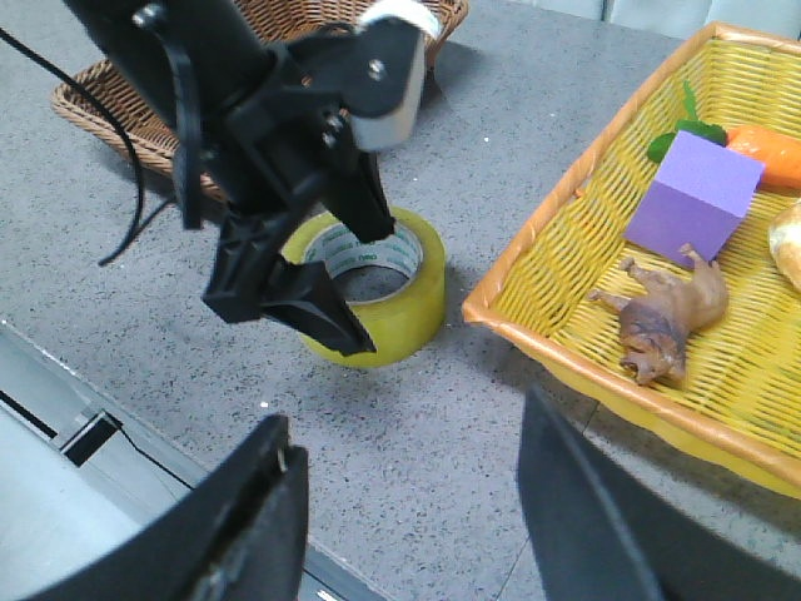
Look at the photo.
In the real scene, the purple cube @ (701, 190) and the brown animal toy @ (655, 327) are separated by 0.102 m, point to point.
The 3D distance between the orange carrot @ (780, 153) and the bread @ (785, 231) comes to 0.077 m.
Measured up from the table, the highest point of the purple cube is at 0.075 m.
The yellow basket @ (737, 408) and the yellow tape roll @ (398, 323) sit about 0.202 m from each other.
